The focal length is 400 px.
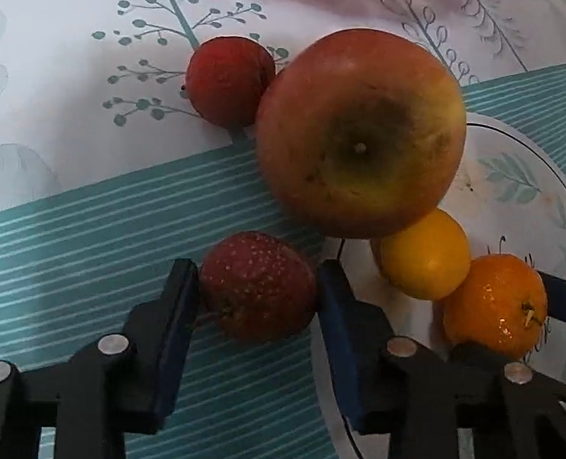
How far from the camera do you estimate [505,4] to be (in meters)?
0.237

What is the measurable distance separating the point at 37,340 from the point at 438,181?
0.440 feet

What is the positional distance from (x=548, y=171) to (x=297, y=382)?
0.187 metres

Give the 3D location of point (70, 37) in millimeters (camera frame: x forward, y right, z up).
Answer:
(136, -90, 80)

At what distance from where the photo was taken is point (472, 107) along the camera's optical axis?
0.190m

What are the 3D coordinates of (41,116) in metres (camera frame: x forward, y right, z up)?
(0.126, -0.092, 0.041)

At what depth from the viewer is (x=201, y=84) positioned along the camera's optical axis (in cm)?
12.3

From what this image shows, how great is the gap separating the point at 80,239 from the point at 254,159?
0.230 ft

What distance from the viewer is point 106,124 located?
0.133 metres

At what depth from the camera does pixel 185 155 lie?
5.50 inches

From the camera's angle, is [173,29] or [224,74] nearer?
[224,74]

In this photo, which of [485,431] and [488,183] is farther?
[488,183]

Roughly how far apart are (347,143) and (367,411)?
0.064 metres

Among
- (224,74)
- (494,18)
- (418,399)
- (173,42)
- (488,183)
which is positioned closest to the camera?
(418,399)

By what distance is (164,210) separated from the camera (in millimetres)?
133

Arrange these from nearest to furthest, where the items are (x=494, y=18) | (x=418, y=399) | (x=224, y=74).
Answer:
1. (x=418, y=399)
2. (x=224, y=74)
3. (x=494, y=18)

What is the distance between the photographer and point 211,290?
0.109 meters

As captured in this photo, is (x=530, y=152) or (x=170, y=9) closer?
(x=170, y=9)

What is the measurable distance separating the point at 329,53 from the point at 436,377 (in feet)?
0.276

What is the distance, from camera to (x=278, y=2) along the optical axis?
0.558 feet

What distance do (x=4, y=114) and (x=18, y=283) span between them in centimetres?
6.7

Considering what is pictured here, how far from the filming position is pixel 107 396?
0.220 ft

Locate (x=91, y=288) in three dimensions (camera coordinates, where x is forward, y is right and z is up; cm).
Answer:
(12.0, -6.3, -2.1)
